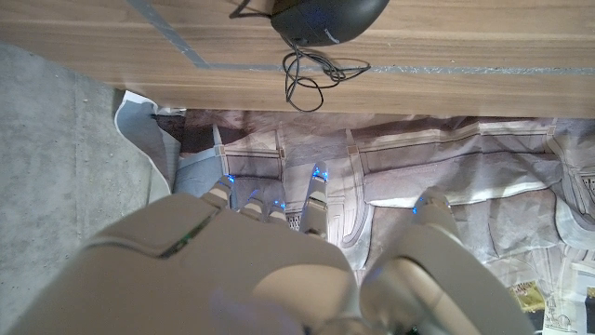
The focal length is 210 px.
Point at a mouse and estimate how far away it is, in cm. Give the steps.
Position in the image: (314, 22)
Opposite edges: (271, 23), (372, 23)
Span in the image = 372 − 271 = 101 px
Physical span ≈ 8.7 cm
Depth = focal length × physical span / span in the image = 210 × 8.7 / 101 = 18.1 cm
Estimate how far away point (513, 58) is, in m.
0.26
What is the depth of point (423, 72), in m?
0.31
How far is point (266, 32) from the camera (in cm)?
22.4
